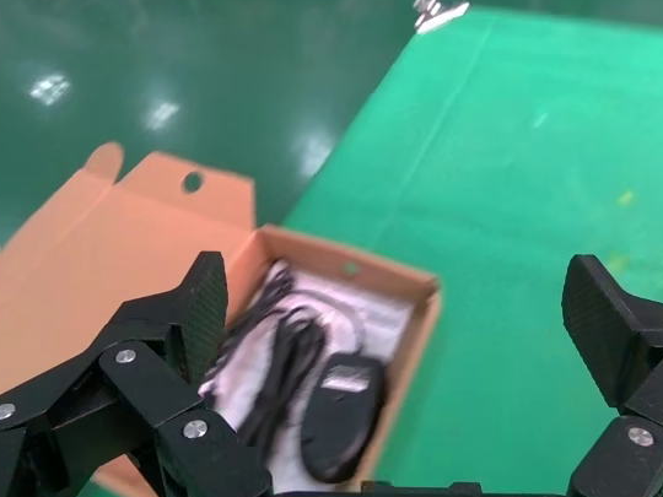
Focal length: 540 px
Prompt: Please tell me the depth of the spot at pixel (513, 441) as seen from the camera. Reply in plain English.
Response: The spot at pixel (513, 441) sits about 14.8 inches away.

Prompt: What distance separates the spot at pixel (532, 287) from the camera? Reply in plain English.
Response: 17.2 inches or so.

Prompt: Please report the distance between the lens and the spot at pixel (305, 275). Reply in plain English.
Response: Roughly 19.0 inches from the viewpoint.

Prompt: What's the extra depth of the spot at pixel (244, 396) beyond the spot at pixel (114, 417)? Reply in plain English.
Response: Close to 12.5 inches.

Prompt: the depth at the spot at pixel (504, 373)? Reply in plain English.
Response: Roughly 15.9 inches.

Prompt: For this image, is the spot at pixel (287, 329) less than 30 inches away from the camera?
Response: yes

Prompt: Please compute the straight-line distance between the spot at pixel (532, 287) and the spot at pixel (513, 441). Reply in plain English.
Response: Around 5.0 inches, point to point.

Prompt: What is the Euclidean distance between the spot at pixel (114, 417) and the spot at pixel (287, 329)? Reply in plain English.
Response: Roughly 13.7 inches.

